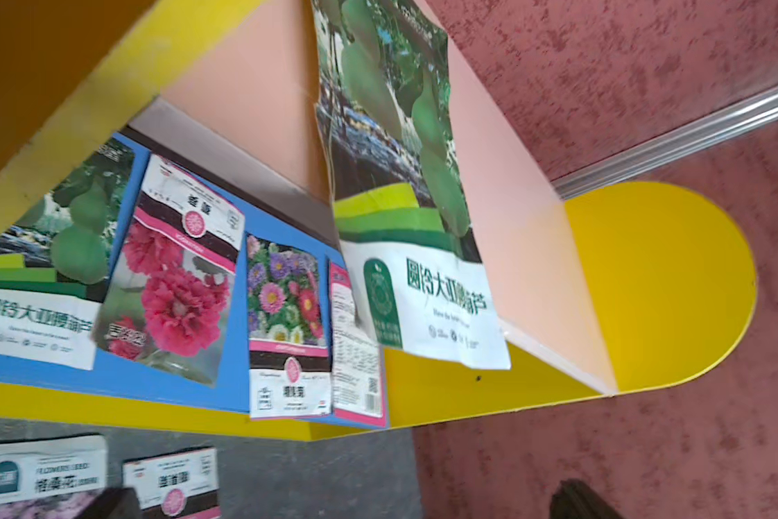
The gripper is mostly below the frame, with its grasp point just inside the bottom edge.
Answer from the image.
Query: How far off is the hollyhock bag at x=161, y=323 from the hand's fingertips?
A. 20.7 cm
B. 31.3 cm
C. 72.0 cm
D. 47.5 cm
Result: B
